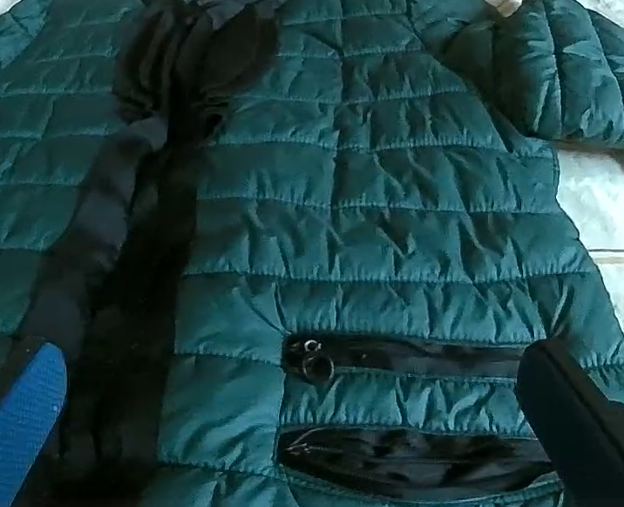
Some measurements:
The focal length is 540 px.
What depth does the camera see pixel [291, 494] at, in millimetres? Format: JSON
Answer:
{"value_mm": 172}
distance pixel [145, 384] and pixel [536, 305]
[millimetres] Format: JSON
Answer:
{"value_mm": 166}
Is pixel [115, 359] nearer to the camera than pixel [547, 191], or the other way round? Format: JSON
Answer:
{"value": "pixel [115, 359]"}
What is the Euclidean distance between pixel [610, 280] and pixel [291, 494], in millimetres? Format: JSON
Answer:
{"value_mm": 199}
